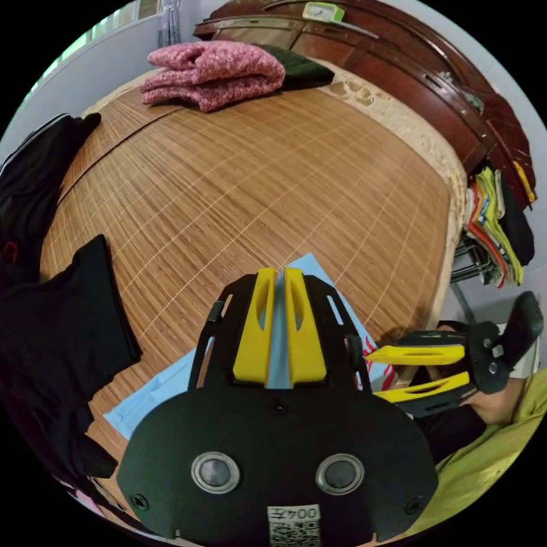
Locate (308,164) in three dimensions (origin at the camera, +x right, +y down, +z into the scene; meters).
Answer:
(0.071, -0.226, 0.311)

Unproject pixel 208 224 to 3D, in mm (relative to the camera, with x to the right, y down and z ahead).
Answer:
(-102, -77, 251)

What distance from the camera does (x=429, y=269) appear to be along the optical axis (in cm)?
28.7

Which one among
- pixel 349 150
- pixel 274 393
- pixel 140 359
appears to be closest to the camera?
pixel 274 393

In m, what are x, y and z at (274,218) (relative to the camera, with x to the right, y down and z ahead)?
(0.001, -0.087, 0.266)

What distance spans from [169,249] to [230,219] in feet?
0.35

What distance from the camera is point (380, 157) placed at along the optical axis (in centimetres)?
36.7

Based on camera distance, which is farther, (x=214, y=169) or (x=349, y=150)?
(x=349, y=150)

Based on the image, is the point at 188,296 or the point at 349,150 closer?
the point at 188,296

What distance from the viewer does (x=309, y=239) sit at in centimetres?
26.5

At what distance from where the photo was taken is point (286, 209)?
274 mm

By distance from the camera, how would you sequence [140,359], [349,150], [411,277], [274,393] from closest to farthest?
1. [274,393]
2. [140,359]
3. [411,277]
4. [349,150]

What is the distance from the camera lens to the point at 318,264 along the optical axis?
0.26 metres

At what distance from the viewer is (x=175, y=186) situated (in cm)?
26.0

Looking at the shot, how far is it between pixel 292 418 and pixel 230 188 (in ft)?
1.02

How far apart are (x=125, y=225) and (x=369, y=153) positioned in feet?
1.95

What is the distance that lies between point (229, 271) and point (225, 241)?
0.156ft

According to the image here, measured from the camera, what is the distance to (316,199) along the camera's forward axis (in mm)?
288

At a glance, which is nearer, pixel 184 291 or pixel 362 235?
pixel 184 291

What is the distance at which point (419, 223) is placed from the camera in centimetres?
31.8

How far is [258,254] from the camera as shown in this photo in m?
0.25

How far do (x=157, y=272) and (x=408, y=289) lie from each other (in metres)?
0.43

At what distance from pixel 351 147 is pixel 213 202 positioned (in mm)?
385
